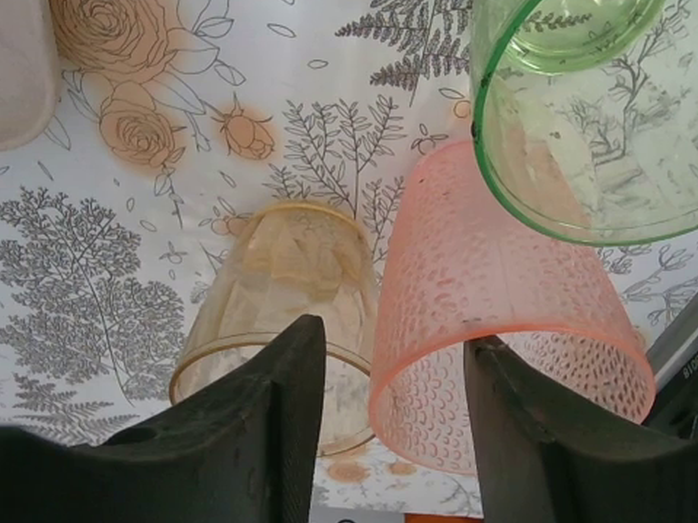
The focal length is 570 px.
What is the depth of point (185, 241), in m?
0.243
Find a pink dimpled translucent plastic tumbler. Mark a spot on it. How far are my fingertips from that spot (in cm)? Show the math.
Where the fingertips would meet: pixel (392, 331), depth ~ 14.9 cm
Pink dimpled translucent plastic tumbler: pixel (469, 273), depth ~ 14.3 cm
Ahead = object depth - fingertip depth = 14.3 - 14.9 = -0.6 cm
Right of the fingertips ~ 1.9 cm
Down from the fingertips ~ -1.5 cm
Straight-line distance = sqrt(ahead**2 + right**2 + down**2) = sqrt((-0.6)**2 + 1.9**2 + (-1.5)**2) = 2.5 cm
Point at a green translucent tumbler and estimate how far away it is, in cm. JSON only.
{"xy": [663, 54], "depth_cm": 18.5}
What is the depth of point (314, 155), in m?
0.213
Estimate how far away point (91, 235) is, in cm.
24.1
